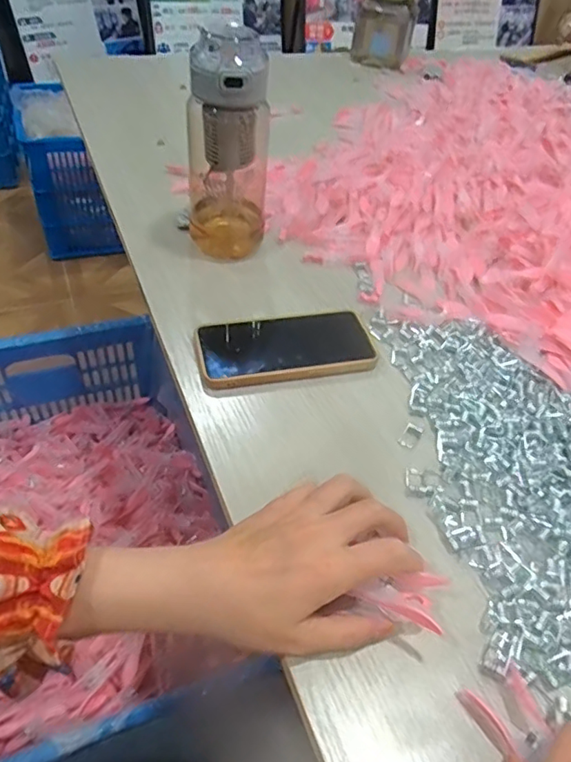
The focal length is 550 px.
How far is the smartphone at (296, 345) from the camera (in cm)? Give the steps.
Opposite edges: (197, 360), (372, 342)
Real size across the view ≈ 16.1 cm
Size in pixels = √((372 - 197)² + (360 - 342)²) = 176 px
Distance from the camera = focal length · real size / size in pixels = 550 · 16.1 / 176 = 50.3 cm
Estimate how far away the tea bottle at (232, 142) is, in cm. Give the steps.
Opposite edges: (227, 22), (227, 260)
Real size across the view ≈ 23.7 cm
Size in pixels = 260 - 22 = 238 px
Distance from the camera = focal length · real size / size in pixels = 550 · 23.7 / 238 = 54.8 cm
